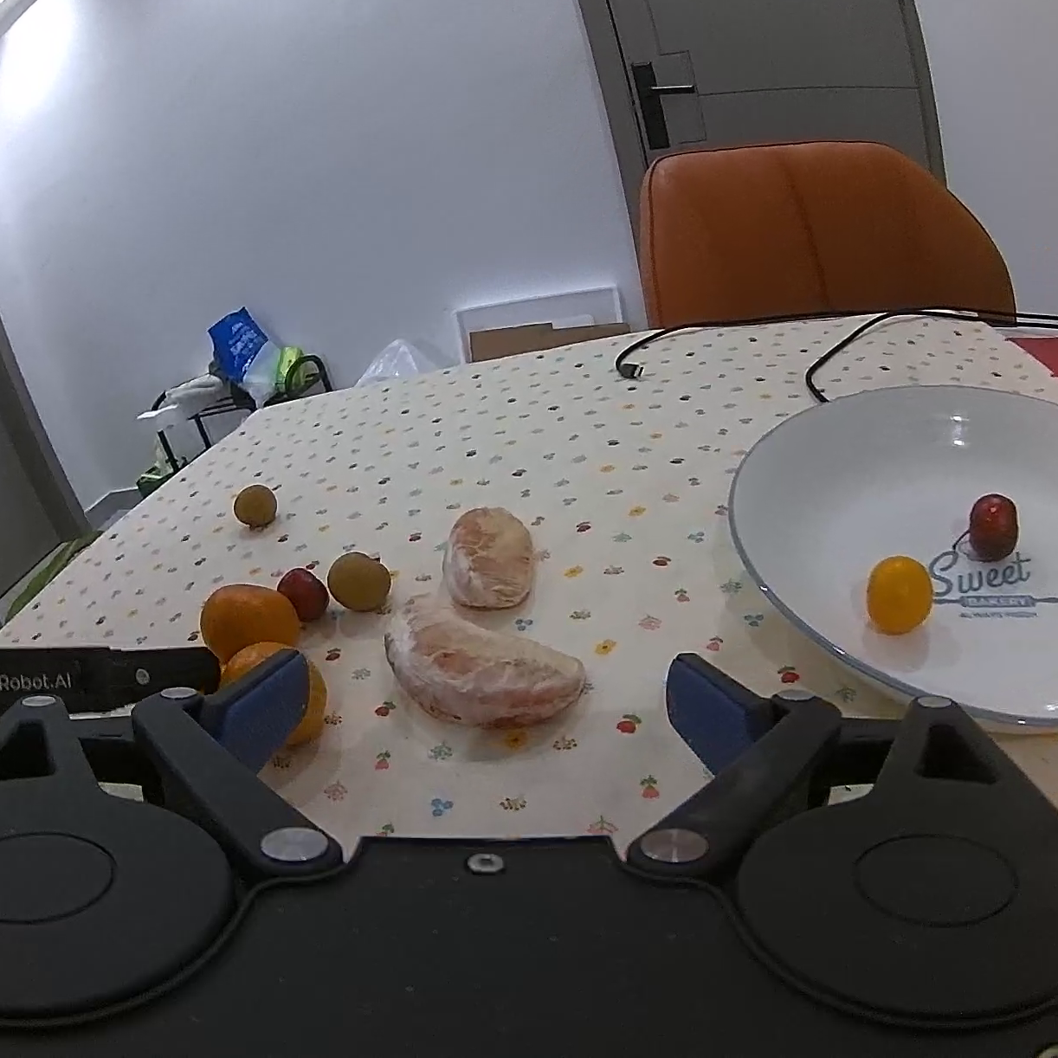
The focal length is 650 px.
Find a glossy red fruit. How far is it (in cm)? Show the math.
Pixel: (304, 593)
Opposite edges: (288, 571), (322, 615)
Apparent span = sqrt((322 - 288)^2 + (615 - 571)^2) = 56 px
True span: about 2.5 cm
Distance = focal length * true span / apparent span = 650 * 2.5 / 56 = 29.0 cm
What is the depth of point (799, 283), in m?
0.61
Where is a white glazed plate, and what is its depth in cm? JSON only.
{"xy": [796, 487], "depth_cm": 24.2}
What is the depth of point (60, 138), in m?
1.74
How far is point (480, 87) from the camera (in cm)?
145.2
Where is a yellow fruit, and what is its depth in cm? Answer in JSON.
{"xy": [899, 596], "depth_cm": 17.8}
